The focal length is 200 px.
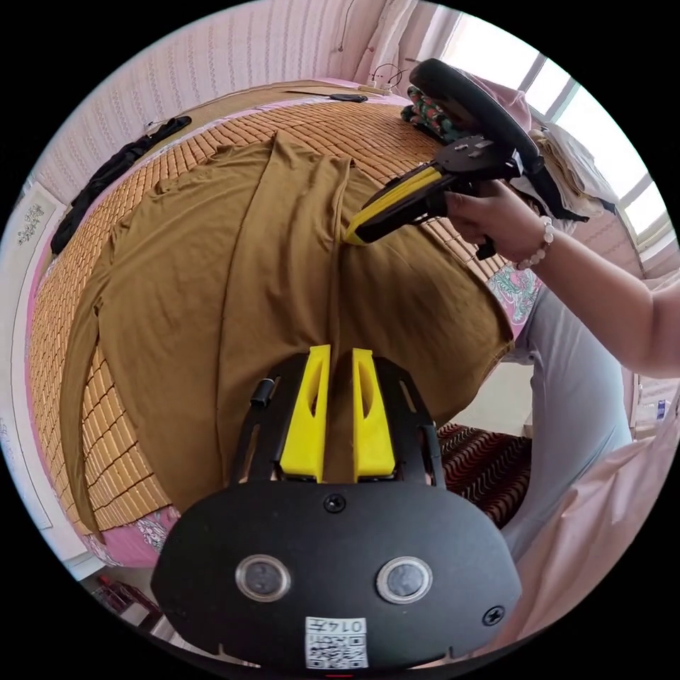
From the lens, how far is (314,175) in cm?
29.3

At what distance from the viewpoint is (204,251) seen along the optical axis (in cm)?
23.7

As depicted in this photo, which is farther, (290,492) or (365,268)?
(365,268)

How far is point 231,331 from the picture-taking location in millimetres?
220

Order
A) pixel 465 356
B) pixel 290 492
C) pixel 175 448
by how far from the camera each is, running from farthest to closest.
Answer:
pixel 465 356, pixel 175 448, pixel 290 492

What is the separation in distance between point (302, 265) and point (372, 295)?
10.3cm

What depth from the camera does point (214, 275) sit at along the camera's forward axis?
231mm

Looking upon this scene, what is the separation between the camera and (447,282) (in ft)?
0.884

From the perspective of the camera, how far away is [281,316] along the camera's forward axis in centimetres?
23.2

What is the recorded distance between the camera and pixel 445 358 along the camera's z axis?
0.245 m

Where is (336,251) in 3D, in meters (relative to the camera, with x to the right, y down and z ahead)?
(-0.009, -0.132, 0.256)

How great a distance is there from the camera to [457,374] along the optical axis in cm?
24.4

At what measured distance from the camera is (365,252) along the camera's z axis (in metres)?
0.262

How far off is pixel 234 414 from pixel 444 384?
0.260m

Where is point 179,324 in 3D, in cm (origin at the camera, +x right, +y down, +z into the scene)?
(-21.7, -3.0, 21.1)

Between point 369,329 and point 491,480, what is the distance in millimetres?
429

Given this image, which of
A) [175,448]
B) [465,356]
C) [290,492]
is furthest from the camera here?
[465,356]

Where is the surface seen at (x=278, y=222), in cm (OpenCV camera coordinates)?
(-10.1, -19.4, 26.4)

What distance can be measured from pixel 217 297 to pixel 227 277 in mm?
31

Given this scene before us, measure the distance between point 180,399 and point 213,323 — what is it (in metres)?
0.105

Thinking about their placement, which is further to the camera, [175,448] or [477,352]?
[477,352]

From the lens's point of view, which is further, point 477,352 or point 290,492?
point 477,352

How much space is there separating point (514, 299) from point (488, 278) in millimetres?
87
